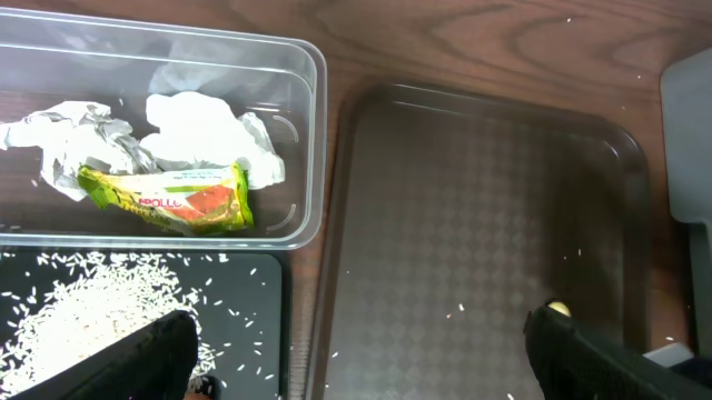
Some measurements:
How far from the camera would you say the surface at (485, 50) is (cm)?
=> Somewhere near 36.0 cm.
what is distance of the surface at (582, 170) to the camera
Use cm.
=> 35.4 cm or so.
Estimate the camera's range to the surface at (605, 108). Use cm.
=> Around 37.0 cm.
What distance separates the surface at (237, 131) from the surface at (582, 170) (cm)?
=> roughly 32.4 cm
In this photo, does the surface at (383, 232) lie less than 19 cm from the point the shot was taken from? Write 1 for yes and 0 for no.
=> 0
Compare the depth of the surface at (237, 131) and the surface at (634, 29). Which is farther?
=> The surface at (634, 29), it's more distant.
Estimate the distance between the camera and the surface at (228, 137). Use cm.
=> 27.5 cm from the camera.
